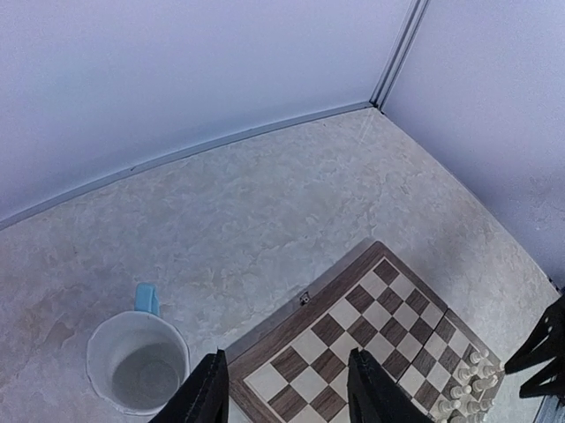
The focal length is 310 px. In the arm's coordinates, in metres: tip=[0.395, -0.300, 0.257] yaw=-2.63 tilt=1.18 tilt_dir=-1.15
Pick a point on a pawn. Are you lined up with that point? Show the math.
Pawn: pixel (457, 391)
Where the gripper would land, going straight down: (238, 412)
Gap right in the image ≈ 0.265 m
Gap up in the image ≈ 0.004 m
Image right, in the arm's axes = (cos(yaw), sin(yaw)) = (cos(-2.63), sin(-2.63)) = (-0.872, -0.490)
Image up, in the arm's axes = (-sin(yaw), cos(yaw)) = (0.490, -0.872)
Move = gap right × image right + gap up × image up = 0.265 × (-0.872, -0.490) + 0.004 × (0.490, -0.872) = (-0.229, -0.133) m
Target = tip + move = (0.395, -0.300) + (-0.229, -0.133) = (0.166, -0.433) m
Length of the move = √((-0.229)² + (-0.133)²) = 0.265 m
Lined up (within 0.02 m)? 0.265 ≥ 0.02, so no
